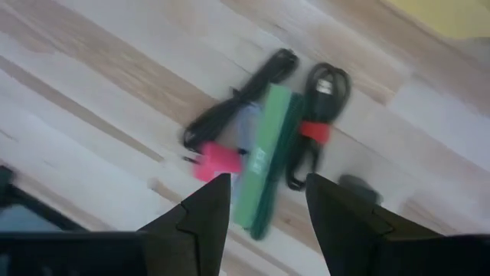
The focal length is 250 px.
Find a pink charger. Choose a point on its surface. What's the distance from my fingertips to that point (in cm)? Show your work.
Where the fingertips would meet: pixel (269, 182), depth ≈ 10.9 cm
Pink charger: pixel (218, 162), depth ≈ 24.2 cm
Forward = object depth − fingertip depth = 24.2 − 10.9 = 13.3 cm
Right of the fingertips ≈ -3.7 cm
Down from the fingertips ≈ 0.4 cm
Total distance = √(forward² + right² + down²) = √(13.3² + (-3.7)² + 0.4²) = 13.8 cm
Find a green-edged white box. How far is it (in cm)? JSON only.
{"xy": [263, 165], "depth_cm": 19.3}
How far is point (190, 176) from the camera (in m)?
0.291
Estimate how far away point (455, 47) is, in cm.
23.9
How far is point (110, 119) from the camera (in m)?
0.288
